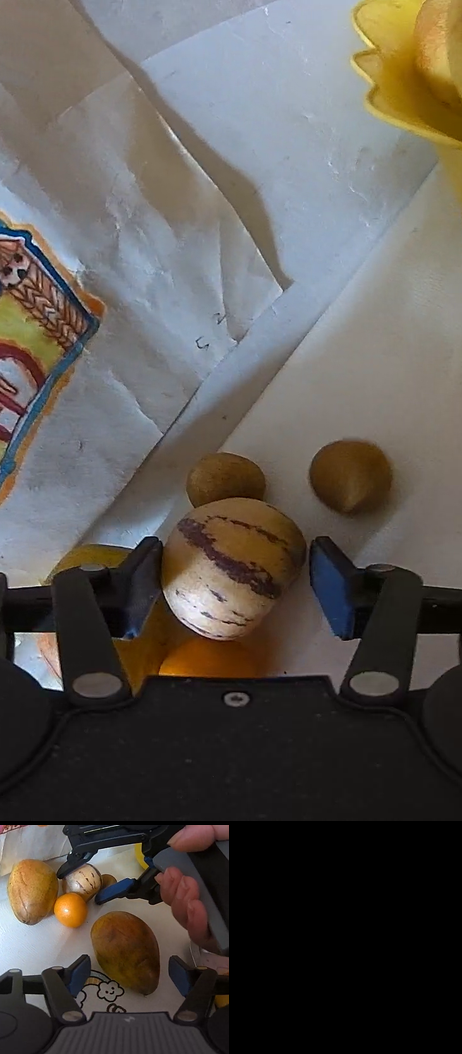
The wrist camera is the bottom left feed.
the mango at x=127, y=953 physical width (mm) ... 49
